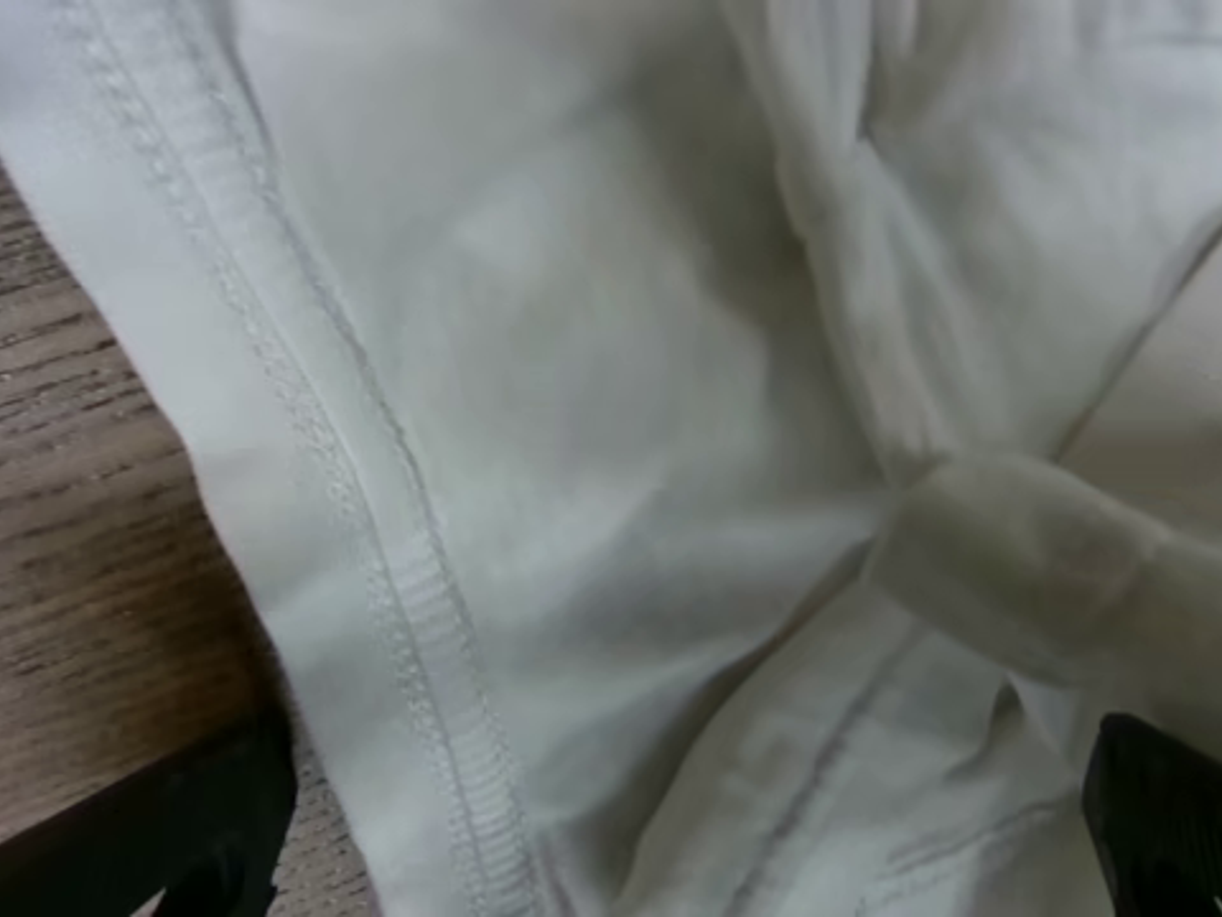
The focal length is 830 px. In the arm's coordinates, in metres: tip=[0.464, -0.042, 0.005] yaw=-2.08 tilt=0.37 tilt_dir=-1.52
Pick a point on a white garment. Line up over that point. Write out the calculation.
White garment: at (423, 220)
Spot straight below the gripper: (644, 676)
Gap right in the picture ≈ -0.024 m
Gap up in the picture ≈ 0.059 m
Picture right, in the arm's axes = (cos(yaw), sin(yaw)) = (cos(-2.08), sin(-2.08)) = (-0.487, -0.873)
Picture up, in the arm's axes = (-sin(yaw), cos(yaw)) = (0.873, -0.487)
Move = gap right × picture right + gap up × picture up = -0.024 × (-0.487, -0.873) + 0.059 × (0.873, -0.487) = (0.063, -0.008) m
Target = tip + move = (0.464, -0.042) + (0.063, -0.008) = (0.527, -0.050) m
Length of the move = √(0.063² + (-0.008)²) = 0.064 m
Lined up already (within 0.02 m)? 0.064 ≥ 0.02, so no
